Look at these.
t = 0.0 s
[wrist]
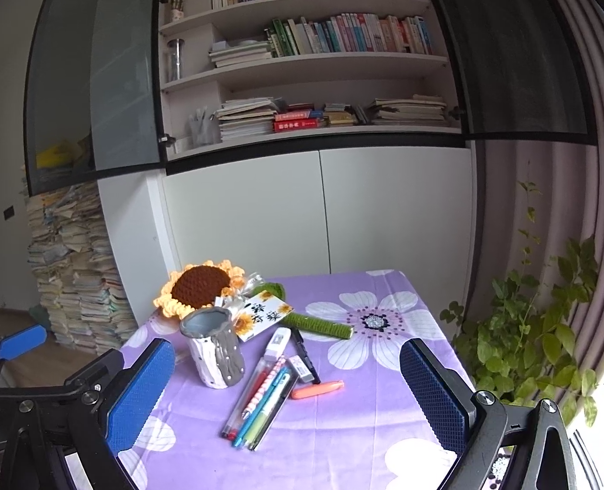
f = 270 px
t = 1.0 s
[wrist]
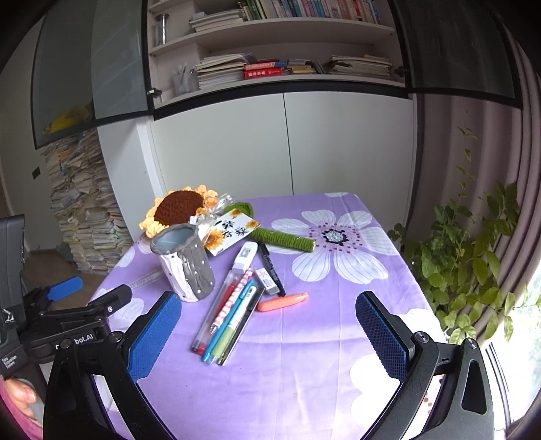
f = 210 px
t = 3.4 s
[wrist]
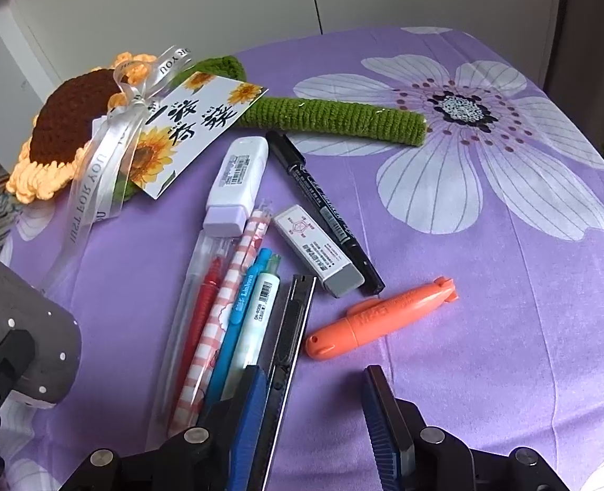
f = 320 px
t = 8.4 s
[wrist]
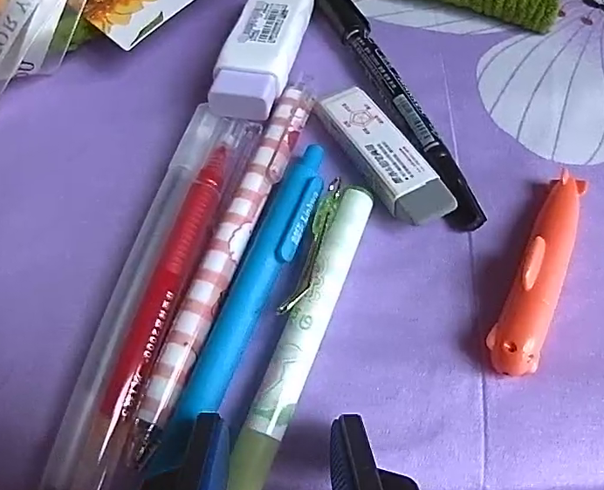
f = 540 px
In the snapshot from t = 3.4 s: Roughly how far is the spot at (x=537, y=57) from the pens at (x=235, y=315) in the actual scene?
84.4 cm
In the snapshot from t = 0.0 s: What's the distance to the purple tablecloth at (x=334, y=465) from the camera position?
20.3 cm
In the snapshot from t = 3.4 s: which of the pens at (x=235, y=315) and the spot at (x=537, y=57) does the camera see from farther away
the spot at (x=537, y=57)
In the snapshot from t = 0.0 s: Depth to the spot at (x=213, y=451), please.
22.3 cm
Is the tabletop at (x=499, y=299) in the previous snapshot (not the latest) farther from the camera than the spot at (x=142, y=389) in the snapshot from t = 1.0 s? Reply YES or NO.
NO
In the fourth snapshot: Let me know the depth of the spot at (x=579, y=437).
11.9 cm
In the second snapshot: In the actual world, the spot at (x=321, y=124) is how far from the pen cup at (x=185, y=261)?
64.5 cm
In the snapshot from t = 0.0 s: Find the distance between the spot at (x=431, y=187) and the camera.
78.3 cm
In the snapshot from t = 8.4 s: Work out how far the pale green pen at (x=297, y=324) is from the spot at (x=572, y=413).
7.7 cm
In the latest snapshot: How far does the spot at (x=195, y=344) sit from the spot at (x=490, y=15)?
18.0 cm
